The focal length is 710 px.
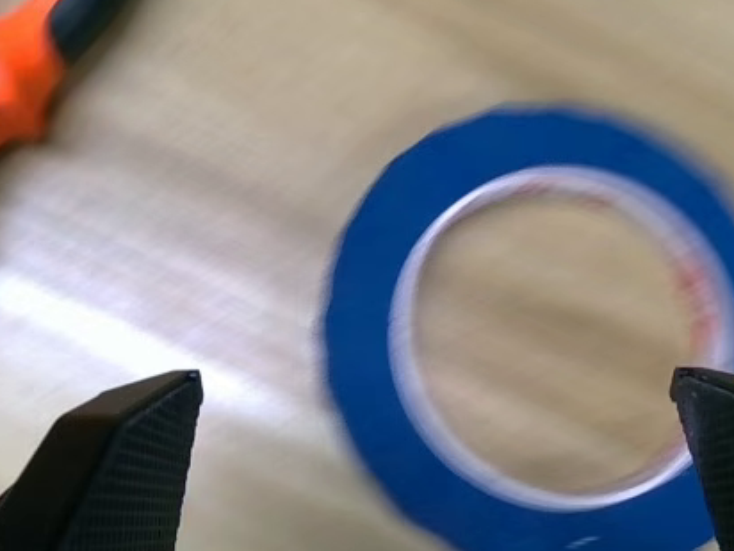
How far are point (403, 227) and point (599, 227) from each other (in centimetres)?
5.1

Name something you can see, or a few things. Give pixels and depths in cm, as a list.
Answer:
- blue tape (556,345): 17.3 cm

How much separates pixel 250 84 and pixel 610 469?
12.9 centimetres

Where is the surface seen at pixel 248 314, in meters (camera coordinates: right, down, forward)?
(-0.028, 0.009, 0.164)

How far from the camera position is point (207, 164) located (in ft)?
0.558

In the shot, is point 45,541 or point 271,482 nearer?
point 45,541

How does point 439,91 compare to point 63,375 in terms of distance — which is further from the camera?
point 439,91

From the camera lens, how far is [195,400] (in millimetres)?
97

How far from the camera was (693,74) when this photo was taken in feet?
0.647

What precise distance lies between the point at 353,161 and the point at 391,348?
4.7 centimetres

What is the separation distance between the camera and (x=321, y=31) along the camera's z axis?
18.3cm

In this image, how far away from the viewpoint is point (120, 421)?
0.075 meters

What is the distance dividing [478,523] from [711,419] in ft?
0.273

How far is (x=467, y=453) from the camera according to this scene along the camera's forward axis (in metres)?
0.163

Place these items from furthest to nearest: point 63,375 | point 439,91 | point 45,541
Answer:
1. point 439,91
2. point 63,375
3. point 45,541

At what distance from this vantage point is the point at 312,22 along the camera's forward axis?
184 millimetres

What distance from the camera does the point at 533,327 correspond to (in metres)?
0.173

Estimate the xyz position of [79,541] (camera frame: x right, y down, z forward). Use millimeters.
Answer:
(-26, 24, 62)
